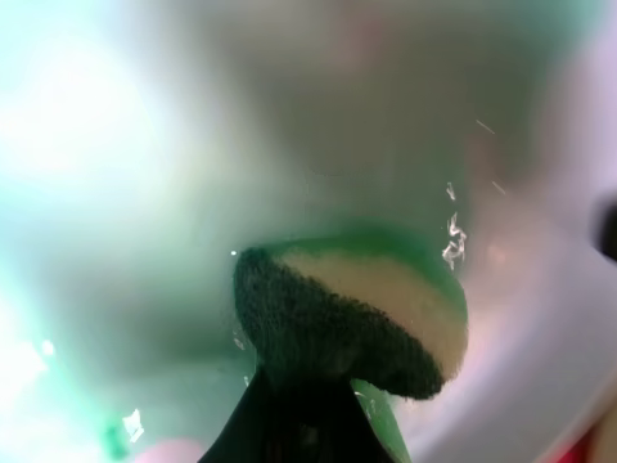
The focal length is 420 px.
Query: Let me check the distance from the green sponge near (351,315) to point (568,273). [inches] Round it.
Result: approximately 3 in
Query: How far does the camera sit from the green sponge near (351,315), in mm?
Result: approximately 82 mm
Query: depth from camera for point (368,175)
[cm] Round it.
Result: approximately 8 cm
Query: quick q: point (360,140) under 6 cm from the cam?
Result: no
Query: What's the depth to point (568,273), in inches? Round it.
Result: approximately 5 in
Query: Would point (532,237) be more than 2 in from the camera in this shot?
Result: yes
